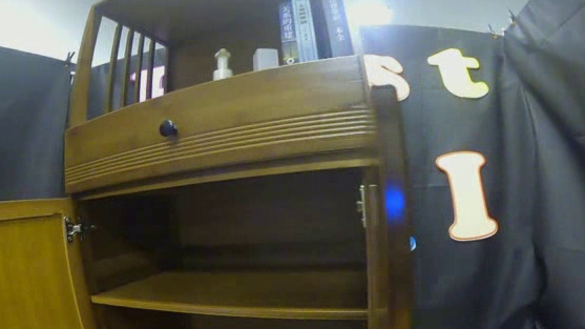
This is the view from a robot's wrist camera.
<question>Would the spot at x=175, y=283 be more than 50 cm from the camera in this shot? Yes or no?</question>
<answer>No.</answer>
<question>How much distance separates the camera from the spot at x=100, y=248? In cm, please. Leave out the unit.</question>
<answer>37</answer>
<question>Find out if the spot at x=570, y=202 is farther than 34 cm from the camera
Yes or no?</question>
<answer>Yes.</answer>
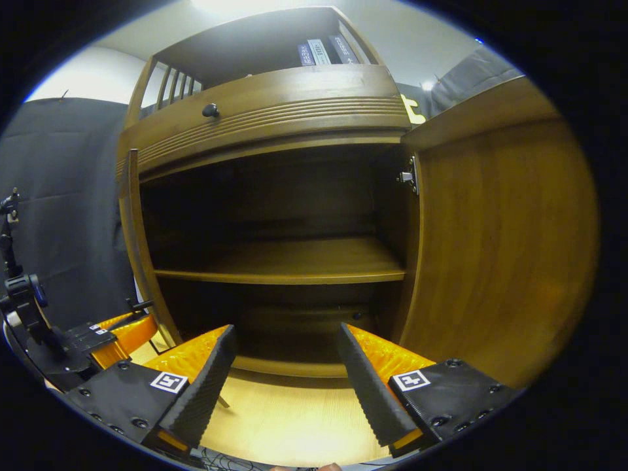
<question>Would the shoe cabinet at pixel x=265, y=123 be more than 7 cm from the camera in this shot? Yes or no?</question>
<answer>Yes.</answer>
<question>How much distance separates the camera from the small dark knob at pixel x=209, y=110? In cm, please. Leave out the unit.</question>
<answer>15</answer>
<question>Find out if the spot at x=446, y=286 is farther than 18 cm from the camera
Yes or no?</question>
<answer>No.</answer>
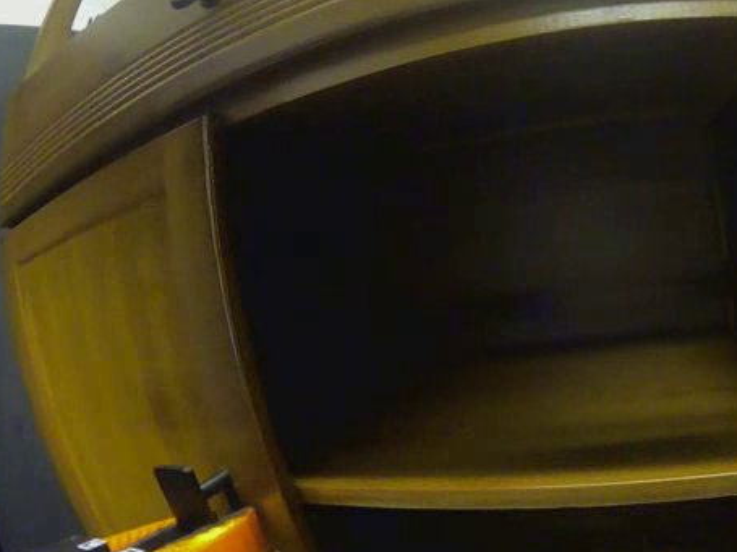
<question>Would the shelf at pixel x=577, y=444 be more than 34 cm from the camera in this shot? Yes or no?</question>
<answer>No.</answer>
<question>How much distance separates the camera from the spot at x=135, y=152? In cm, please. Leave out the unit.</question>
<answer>17</answer>
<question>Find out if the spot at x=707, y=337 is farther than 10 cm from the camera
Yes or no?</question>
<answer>Yes.</answer>
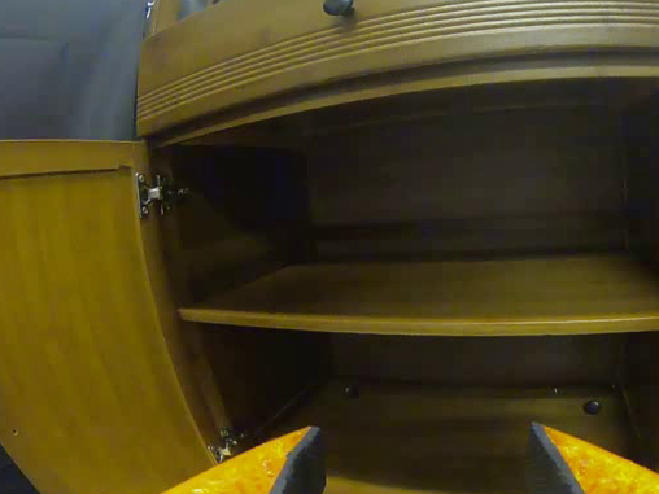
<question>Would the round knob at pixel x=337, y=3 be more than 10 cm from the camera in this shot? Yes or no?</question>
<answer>Yes.</answer>
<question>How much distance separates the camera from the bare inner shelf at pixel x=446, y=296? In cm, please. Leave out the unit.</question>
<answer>26</answer>
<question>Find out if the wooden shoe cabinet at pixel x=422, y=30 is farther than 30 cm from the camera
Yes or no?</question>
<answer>No.</answer>
